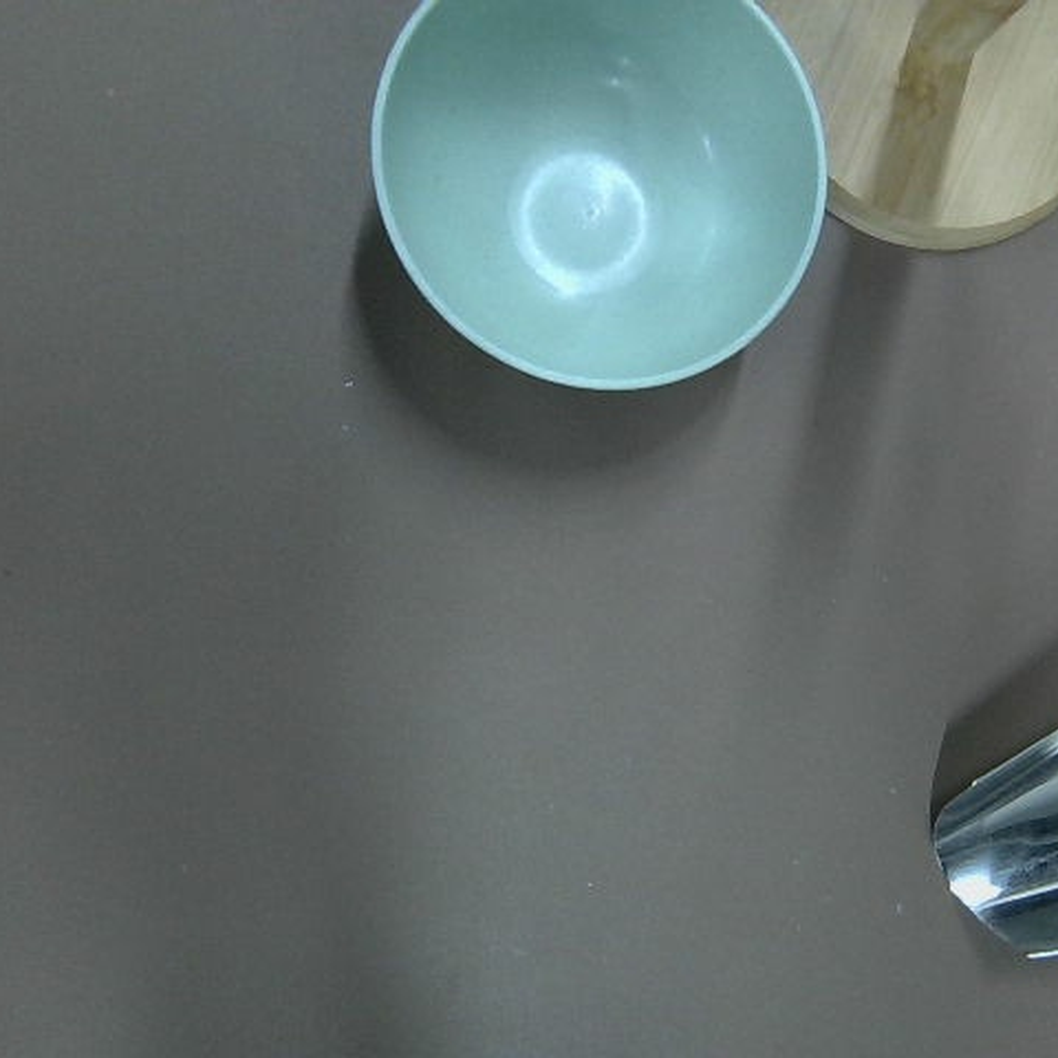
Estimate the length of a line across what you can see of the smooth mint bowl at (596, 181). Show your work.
Physical size ~ 13.4 cm
Edges: (375, 196), (825, 196)
Size in pixels = 825 - 375 = 450 px
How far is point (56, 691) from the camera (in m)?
0.324
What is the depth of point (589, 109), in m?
0.347
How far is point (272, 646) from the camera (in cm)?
33.6
